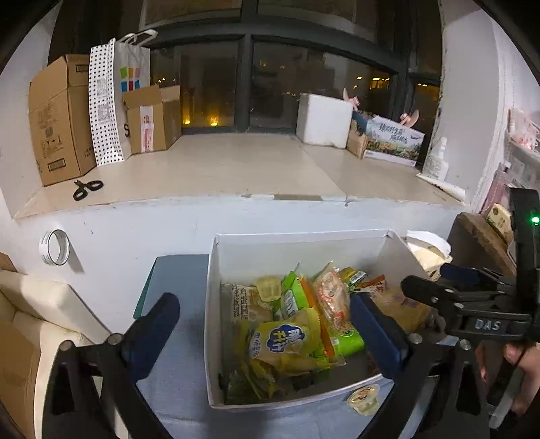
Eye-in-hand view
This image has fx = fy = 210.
Is it the case that the open white cardboard box seen at 300,242 lies farther from the camera than the blue-grey tablecloth seen at 174,273? Write 1 for yes and 0 for no.
=> 0
What's farther from the viewpoint: the point at 361,349 or the point at 332,137?
=> point at 332,137
is the point at 209,96 more distant from the lens than the point at 209,318
Write 1 for yes and 0 for no.
=> 1
Checking: how far is the point at 169,194 from my camera right now in inches?
=> 13.0
Please determine how far apart the blue-grey tablecloth seen at 174,273 and the open white cardboard box seen at 300,242 are. (Unit: inches)
=> 9.4
